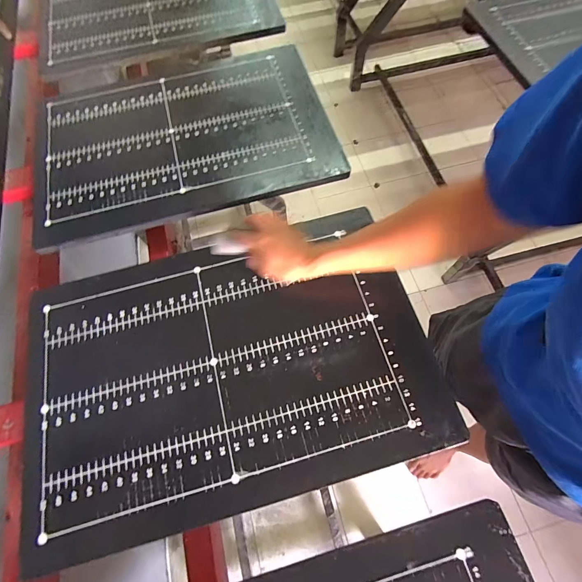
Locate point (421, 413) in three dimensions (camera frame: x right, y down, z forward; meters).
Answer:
(0.183, 0.171, 0.440)

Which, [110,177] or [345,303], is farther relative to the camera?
[110,177]

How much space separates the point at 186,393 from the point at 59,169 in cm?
53.5

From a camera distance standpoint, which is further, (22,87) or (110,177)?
(22,87)

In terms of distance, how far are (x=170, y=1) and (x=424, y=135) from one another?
1534mm

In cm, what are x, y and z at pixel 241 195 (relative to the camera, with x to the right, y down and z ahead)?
(-9.4, -18.1, 59.4)

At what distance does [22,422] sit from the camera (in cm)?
47.3

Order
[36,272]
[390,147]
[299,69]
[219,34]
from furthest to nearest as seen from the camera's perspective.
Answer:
[390,147] → [219,34] → [299,69] → [36,272]

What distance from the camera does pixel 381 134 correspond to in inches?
74.32

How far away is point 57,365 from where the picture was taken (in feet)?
1.571

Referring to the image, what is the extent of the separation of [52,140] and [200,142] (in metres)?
0.327

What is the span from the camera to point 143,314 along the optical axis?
50.5 centimetres

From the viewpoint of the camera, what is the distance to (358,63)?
78.75 inches

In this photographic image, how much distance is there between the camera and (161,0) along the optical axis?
851 mm

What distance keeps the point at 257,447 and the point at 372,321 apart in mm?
247

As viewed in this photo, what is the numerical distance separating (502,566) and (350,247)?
431 millimetres

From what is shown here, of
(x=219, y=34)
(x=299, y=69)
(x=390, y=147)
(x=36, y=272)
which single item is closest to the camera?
(x=36, y=272)

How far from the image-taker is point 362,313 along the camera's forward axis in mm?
494

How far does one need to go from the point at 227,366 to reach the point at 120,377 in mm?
160

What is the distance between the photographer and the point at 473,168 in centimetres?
170.7

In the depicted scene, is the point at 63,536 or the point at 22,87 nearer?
the point at 63,536

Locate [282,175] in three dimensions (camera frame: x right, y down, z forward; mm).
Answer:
(-17, -223, 603)

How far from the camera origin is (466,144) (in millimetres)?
1800
